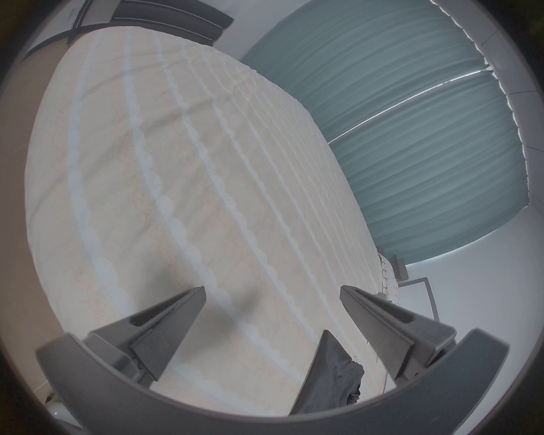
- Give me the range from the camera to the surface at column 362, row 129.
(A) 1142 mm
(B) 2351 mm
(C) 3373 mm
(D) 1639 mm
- A
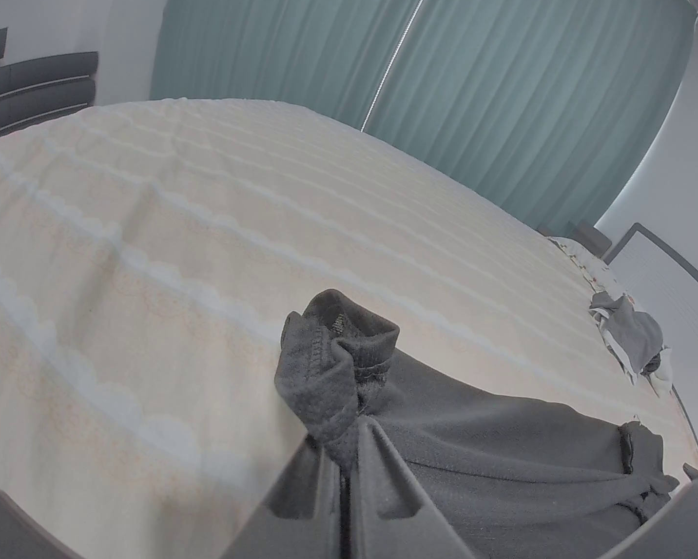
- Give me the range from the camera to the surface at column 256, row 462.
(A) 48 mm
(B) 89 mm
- B
